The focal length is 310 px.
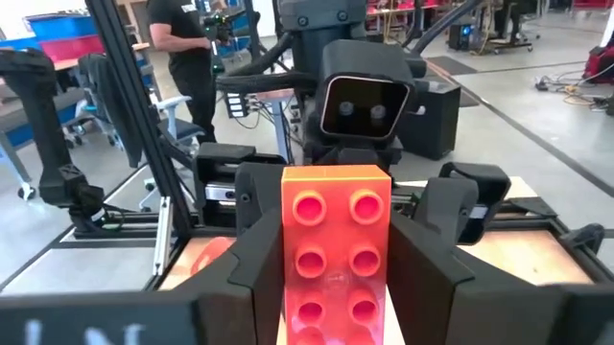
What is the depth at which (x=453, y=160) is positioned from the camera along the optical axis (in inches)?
96.61

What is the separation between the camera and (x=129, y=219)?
732 millimetres

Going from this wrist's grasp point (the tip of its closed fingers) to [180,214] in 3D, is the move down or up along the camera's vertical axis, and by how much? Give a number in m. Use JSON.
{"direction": "down", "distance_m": 0.076}

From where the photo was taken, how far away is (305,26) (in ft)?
0.82

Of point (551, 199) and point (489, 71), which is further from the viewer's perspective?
point (489, 71)

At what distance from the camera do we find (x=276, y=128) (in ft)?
6.11

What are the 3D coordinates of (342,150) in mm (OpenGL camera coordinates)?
(23, 12, -191)

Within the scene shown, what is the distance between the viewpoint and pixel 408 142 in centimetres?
256.0

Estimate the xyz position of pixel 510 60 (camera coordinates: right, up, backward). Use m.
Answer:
(3.338, 1.772, -4.959)

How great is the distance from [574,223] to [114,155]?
3883mm

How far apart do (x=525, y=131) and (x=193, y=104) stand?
2849mm

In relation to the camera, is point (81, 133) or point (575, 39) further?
point (575, 39)

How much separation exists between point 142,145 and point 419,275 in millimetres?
604

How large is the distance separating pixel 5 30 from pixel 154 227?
4.72 meters

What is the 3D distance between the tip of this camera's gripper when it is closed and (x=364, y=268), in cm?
2.5

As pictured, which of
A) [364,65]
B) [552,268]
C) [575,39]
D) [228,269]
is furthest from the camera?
[575,39]

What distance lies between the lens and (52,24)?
3042mm

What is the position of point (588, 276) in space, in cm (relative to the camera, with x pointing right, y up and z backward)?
(43.7, -16.6, -47.1)

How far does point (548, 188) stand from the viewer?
202.7 centimetres

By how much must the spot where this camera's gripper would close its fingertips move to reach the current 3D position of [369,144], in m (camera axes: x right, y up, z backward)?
(0.029, 0.034, -0.083)

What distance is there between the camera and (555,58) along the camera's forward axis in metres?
4.67

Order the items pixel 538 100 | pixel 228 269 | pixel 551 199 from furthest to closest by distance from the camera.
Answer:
pixel 538 100
pixel 551 199
pixel 228 269

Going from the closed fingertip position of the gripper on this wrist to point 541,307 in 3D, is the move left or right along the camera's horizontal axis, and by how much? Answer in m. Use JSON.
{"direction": "right", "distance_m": 0.022}

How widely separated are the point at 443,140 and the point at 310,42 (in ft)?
7.87

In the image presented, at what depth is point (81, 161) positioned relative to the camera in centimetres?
321.3

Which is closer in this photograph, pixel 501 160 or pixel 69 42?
pixel 501 160

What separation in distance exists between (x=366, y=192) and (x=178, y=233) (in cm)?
66.7
